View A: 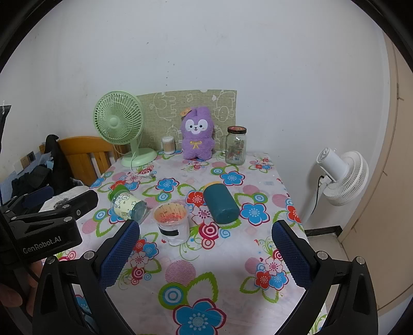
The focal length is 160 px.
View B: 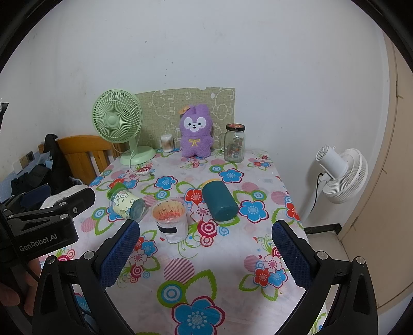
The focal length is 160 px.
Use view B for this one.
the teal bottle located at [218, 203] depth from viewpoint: 0.354 m
